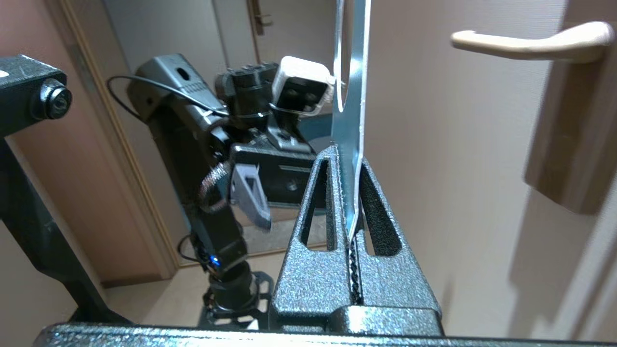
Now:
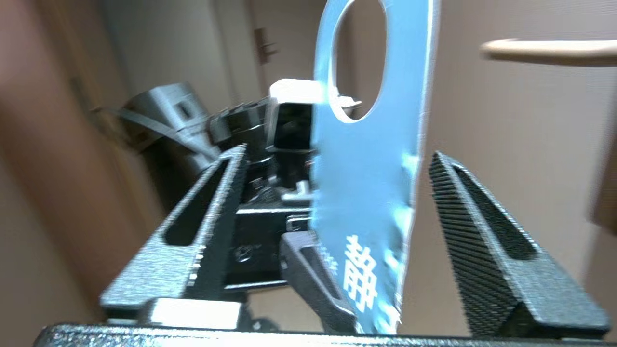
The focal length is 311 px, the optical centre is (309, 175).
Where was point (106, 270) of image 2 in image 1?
[107, 234]
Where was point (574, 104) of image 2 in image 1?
[519, 86]
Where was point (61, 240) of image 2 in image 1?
[63, 204]
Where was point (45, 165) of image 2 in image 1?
[46, 132]
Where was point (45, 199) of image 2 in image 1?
[47, 165]
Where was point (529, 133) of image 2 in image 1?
[487, 110]
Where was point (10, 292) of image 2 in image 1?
[19, 251]
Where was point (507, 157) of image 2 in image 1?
[471, 130]
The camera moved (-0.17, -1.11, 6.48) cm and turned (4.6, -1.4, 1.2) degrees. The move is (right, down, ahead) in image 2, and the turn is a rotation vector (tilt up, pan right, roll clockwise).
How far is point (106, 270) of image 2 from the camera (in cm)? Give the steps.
In image 1: (107, 234)
Lens distortion: small
With the camera's turn undone = (107, 234) rotated by (-4.6, 1.4, -1.2) degrees = (115, 263)
Shift in x = 115 - 106 = 9 px, too small to triangulate
Depth by eye ≈ 129.1 cm
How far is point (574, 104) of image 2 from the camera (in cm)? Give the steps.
In image 1: (519, 86)
Lens distortion: small
With the camera's turn undone = (519, 86) rotated by (-4.6, 1.4, -1.2) degrees = (524, 107)
Shift in x = 524 - 574 = -50 px
Pixels from centre = 524 - 309 = 215 px
Depth = (focal length × move right - pixels from centre × move ahead) / shift = (311 × (-0.17) - 215 × 6.48) / (-50) = (-52.87 - 1393.2) / (-50) = -1446.07 / (-50) = 28.9 cm
